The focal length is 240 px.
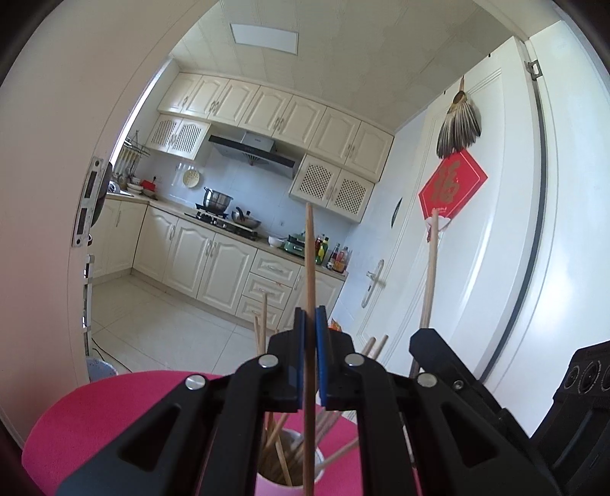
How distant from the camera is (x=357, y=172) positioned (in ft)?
7.224

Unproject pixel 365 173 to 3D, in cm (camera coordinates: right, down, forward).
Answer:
(57.0, -82.7, 219.0)

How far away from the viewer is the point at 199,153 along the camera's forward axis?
7.192 feet

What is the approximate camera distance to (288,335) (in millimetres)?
95

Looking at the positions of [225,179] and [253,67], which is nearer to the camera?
[253,67]

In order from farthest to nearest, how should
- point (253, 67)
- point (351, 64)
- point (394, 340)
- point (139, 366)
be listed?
point (253, 67) > point (351, 64) > point (139, 366) > point (394, 340)

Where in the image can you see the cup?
(277, 488)

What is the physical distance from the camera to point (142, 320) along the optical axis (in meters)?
1.414

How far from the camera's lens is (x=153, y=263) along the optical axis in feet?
6.484

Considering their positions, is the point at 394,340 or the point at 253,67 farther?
the point at 253,67

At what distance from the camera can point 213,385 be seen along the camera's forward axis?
0.070 meters

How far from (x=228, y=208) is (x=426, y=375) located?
102.39 inches

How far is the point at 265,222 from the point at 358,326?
1722mm

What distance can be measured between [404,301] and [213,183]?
2.376m

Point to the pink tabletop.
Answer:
(95, 420)

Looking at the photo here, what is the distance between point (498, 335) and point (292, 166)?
2.077m

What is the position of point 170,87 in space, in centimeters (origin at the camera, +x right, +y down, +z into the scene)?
(-162.3, -200.0, 188.7)

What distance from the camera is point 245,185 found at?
2.442 m

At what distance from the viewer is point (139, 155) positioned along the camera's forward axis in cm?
203.0
